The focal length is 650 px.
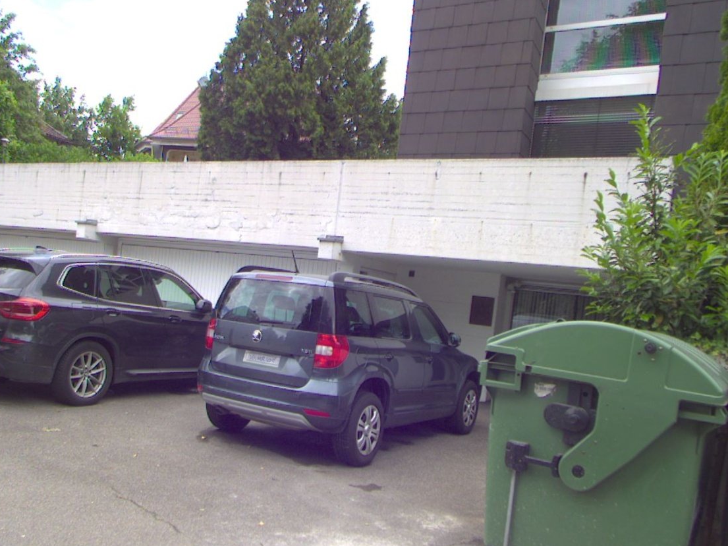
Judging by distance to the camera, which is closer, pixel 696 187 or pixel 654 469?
pixel 654 469

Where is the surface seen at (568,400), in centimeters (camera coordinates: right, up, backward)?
(95, -58, -313)

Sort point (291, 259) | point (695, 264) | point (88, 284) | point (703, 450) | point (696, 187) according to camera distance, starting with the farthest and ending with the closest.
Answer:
1. point (291, 259)
2. point (88, 284)
3. point (696, 187)
4. point (695, 264)
5. point (703, 450)

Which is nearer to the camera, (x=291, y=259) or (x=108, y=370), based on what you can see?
(x=108, y=370)

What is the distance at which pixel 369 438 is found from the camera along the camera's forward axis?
5836 millimetres

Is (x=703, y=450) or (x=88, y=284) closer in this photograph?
(x=703, y=450)

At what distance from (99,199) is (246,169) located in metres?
3.48

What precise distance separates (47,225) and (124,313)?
6.86 m

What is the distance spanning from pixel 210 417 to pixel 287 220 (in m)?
4.48

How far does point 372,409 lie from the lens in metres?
5.88

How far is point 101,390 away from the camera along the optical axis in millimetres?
7032

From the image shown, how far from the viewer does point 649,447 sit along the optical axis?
9.40 ft

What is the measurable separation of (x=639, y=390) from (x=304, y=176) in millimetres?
7892

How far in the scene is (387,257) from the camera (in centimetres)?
999

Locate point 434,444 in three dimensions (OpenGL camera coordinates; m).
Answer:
(0.77, -1.84, -7.20)

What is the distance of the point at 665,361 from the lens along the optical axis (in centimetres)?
288

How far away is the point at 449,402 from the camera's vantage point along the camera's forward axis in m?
7.54

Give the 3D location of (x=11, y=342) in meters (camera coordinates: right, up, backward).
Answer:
(-3.55, -0.67, -6.20)

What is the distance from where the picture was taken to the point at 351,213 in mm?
9843

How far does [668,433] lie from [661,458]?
0.13 m

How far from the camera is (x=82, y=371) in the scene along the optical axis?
22.2ft

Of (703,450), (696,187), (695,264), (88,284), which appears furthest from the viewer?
(88,284)

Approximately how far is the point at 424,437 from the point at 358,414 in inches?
86.2
